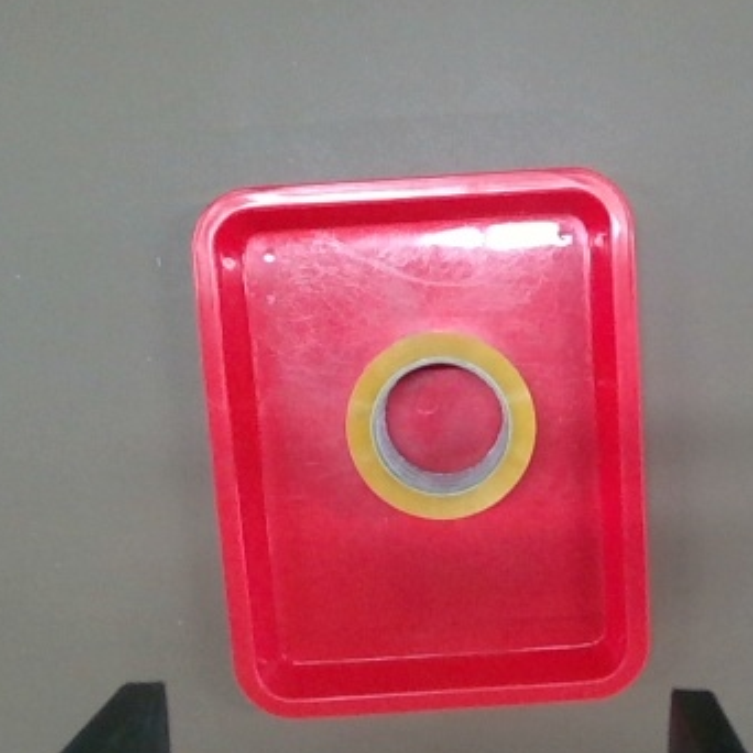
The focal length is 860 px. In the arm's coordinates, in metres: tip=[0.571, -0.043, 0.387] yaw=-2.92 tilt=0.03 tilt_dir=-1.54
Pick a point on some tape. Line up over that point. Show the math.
Tape: at (426, 494)
Spot straight below the gripper: (457, 441)
Offset right in the image ~ -0.019 m
Offset up in the image ~ -0.025 m
Image right, in the arm's axes = (cos(yaw), sin(yaw)) = (cos(-2.92), sin(-2.92)) = (-0.976, -0.220)
Image up, in the arm's axes = (-sin(yaw), cos(yaw)) = (0.220, -0.976)
Move = offset right * image right + offset up * image up = -0.019 * (-0.976, -0.220) + (-0.025) * (0.220, -0.976) = (0.013, 0.029) m
Target = tip + move = (0.571, -0.043) + (0.013, 0.029) = (0.584, -0.014) m
Distance to move = sqrt(0.013**2 + 0.029**2) = 0.032 m
Lined up to begin with (within 0.02 m)? 0.032 >= 0.02, so no
